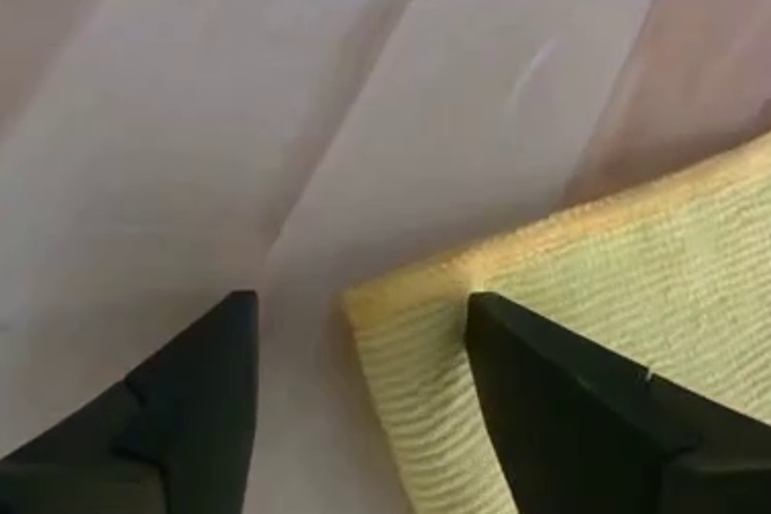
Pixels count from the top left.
What is the remaining forward travel for the fingers to reach the yellow towel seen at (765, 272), in mm?
-> 13 mm
do i go right to grab the yellow towel?
(1) Yes
(2) No
-> 1
How far above or below the gripper's pointing line is the yellow towel in the wrist camera image, in mm?
-> Up 3 mm
